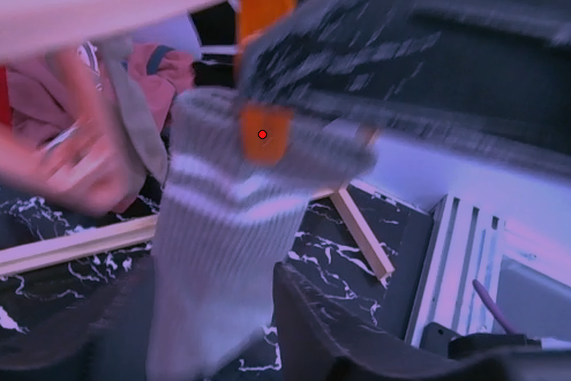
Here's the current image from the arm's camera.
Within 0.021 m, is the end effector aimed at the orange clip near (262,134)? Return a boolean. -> False
